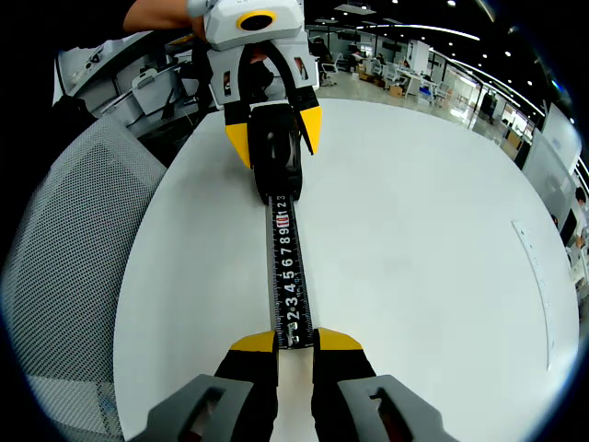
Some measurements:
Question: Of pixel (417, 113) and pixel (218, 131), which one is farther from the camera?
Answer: pixel (417, 113)

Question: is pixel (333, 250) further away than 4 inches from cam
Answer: Yep

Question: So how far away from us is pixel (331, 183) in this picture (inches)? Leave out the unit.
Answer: 8.0

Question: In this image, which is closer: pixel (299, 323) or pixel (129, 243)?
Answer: pixel (299, 323)

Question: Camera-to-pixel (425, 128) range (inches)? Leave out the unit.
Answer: 12.6

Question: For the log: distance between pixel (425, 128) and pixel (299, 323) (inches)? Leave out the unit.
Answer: 18.1

